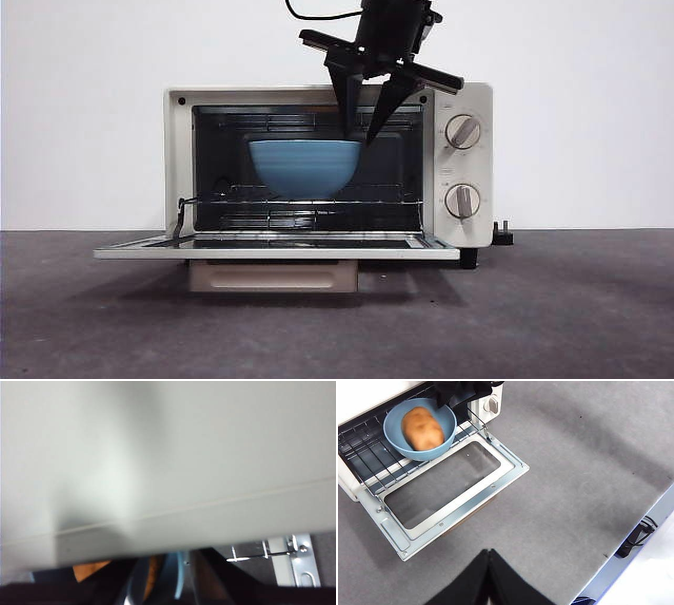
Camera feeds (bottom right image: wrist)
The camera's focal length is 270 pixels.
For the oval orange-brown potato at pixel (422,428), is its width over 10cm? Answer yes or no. no
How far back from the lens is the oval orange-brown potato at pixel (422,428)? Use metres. 0.448
